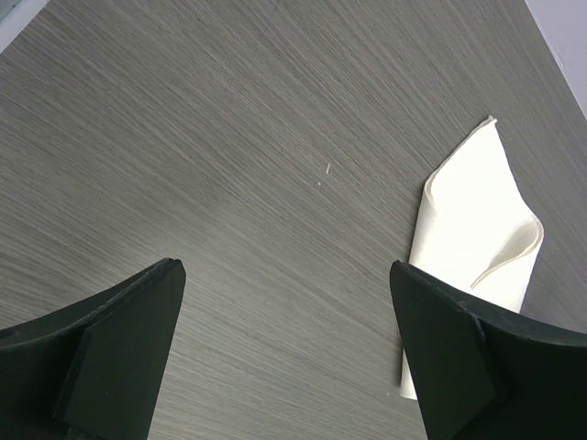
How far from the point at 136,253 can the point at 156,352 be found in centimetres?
17.8

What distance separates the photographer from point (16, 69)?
0.232 meters

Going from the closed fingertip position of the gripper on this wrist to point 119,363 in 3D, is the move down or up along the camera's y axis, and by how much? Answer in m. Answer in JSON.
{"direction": "down", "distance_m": 0.018}

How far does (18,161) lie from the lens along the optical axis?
23.7cm

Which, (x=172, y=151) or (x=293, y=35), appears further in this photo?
(x=293, y=35)

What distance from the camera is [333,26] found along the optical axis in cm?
34.0

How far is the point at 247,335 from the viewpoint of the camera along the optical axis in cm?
32.8

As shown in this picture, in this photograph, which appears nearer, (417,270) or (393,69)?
(417,270)

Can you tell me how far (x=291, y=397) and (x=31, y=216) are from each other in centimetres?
27.5

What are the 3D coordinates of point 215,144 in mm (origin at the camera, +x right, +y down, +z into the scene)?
(-65, -64, 299)

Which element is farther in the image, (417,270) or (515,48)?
(515,48)

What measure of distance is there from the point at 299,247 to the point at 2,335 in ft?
0.921

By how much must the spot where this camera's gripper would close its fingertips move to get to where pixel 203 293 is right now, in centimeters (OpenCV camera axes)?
(-7.4, 4.3, 15.6)

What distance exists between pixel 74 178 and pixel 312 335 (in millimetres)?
251

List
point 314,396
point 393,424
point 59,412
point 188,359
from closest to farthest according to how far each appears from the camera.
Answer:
point 59,412, point 188,359, point 314,396, point 393,424

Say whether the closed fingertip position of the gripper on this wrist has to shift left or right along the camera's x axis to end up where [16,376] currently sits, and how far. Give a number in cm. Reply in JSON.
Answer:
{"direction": "left", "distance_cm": 4.2}

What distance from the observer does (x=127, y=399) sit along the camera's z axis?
3.84 inches

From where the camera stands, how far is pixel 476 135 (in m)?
0.447

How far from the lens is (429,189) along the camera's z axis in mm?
416

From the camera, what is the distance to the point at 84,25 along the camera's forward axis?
0.247 m

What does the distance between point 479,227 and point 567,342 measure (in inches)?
17.81

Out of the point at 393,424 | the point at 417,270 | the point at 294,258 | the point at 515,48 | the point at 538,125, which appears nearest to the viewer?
the point at 417,270

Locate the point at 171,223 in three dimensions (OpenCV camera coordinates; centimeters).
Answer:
(-9.8, 0.1, 28.8)

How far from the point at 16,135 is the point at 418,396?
278mm

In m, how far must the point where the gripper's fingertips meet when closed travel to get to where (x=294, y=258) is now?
0.196

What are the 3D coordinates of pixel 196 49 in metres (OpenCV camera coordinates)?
(-0.078, -0.137, 0.284)

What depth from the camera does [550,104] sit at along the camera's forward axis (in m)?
0.521
